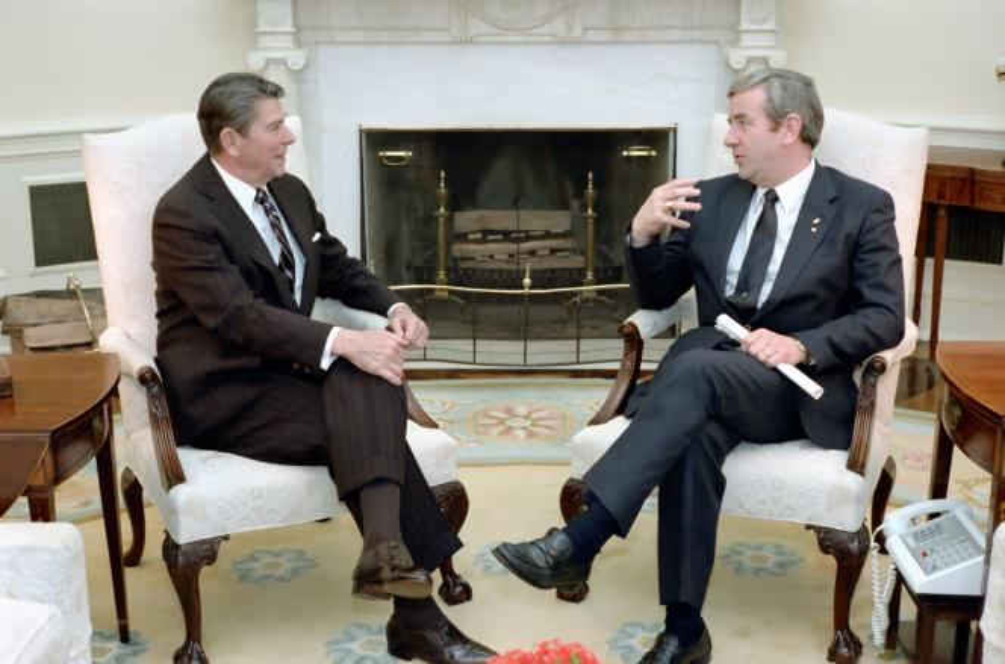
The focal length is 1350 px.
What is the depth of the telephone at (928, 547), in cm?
274.2
